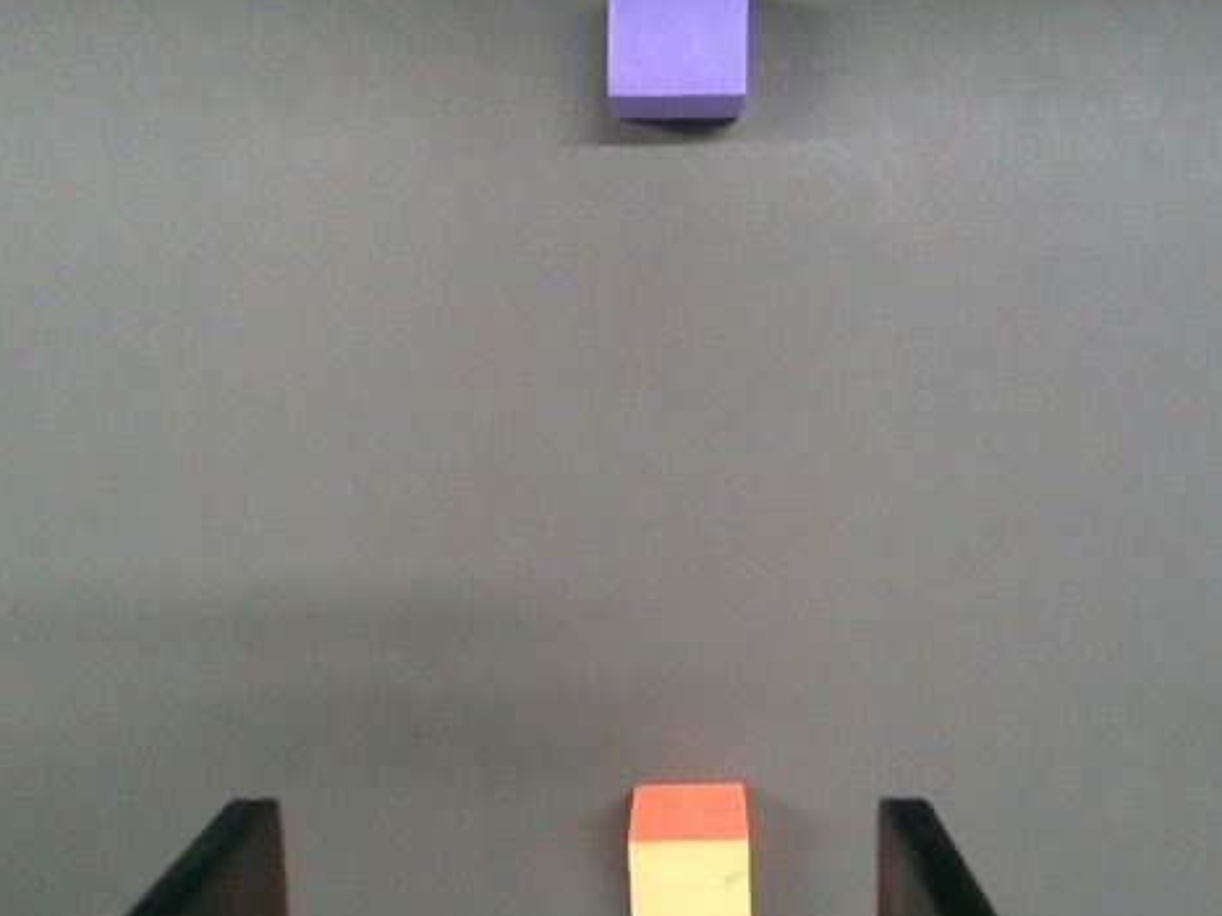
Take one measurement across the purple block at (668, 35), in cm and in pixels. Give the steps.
Real span ≈ 6.1 cm
Edges: (610, 35), (747, 35)
Apparent span = 747 - 610 = 137 px
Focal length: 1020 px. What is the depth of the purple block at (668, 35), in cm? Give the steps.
Depth = focal length · real span / apparent span = 1020 · 6.1 / 137 = 45.4 cm
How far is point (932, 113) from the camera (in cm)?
49.3
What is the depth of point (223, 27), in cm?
50.6
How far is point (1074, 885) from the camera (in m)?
0.55
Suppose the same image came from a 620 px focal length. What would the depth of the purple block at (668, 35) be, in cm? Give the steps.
Depth = focal length · real span / apparent span = 620 · 6.1 / 137 = 27.6 cm
